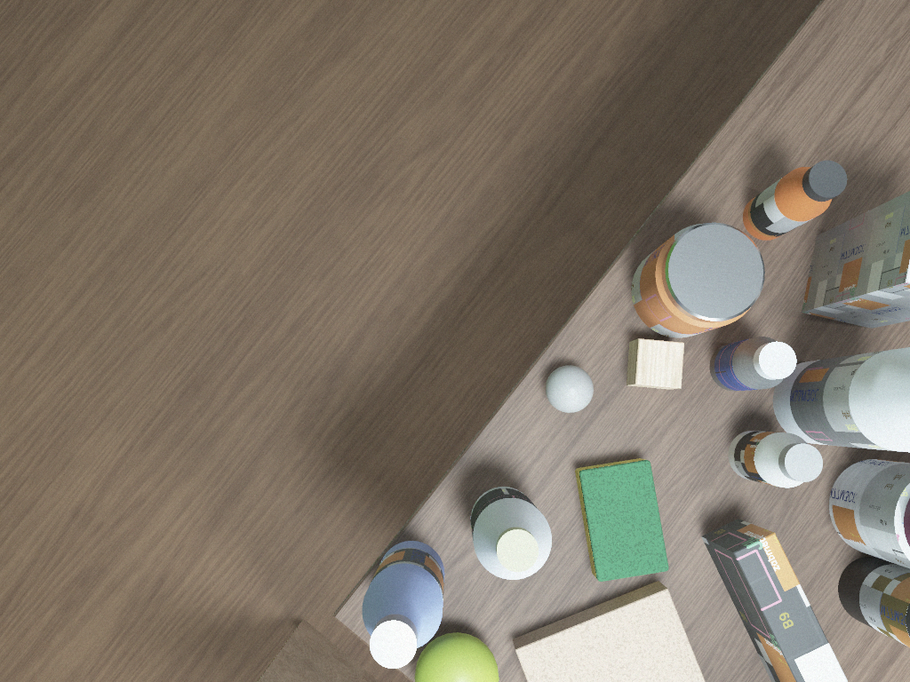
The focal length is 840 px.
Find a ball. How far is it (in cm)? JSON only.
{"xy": [569, 389], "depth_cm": 73.5}
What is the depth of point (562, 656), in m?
0.72
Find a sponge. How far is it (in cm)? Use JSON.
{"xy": [621, 519], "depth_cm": 73.6}
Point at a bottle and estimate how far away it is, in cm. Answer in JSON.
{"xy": [752, 364], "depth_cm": 68.8}
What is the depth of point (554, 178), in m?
1.48
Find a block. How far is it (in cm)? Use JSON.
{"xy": [655, 364], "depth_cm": 73.9}
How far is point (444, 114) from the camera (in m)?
1.49
